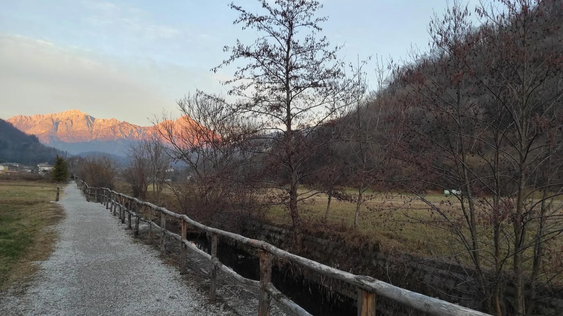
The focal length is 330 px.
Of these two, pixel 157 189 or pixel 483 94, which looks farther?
pixel 157 189

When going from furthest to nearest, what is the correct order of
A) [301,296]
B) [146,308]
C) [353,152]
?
[353,152] > [301,296] > [146,308]

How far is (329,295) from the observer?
9.34 metres

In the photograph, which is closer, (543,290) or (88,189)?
(543,290)

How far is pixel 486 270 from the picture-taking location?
6117mm

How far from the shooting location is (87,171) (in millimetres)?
46094

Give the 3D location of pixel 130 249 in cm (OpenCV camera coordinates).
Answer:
(-417, 252, 897)

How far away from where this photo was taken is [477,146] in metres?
6.00

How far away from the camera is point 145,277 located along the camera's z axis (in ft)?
21.3

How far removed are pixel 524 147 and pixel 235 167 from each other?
850 centimetres

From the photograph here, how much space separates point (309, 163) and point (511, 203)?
286 inches

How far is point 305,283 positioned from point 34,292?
7157 millimetres

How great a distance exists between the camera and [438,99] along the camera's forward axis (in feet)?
20.3

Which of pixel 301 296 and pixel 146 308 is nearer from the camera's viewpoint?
pixel 146 308

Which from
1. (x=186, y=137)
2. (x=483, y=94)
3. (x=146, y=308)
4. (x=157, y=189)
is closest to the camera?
(x=146, y=308)

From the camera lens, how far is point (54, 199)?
95.2ft

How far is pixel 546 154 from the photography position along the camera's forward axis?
5.21 m

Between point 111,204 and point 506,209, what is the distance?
19042 millimetres

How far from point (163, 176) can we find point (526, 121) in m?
23.7

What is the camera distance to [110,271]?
6.84 metres

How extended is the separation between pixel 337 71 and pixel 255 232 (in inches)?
332

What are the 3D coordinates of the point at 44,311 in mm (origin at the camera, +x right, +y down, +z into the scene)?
(-3475, 2250, 4773)

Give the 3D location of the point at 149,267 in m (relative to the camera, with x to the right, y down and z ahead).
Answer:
(-2.93, 2.43, 7.22)
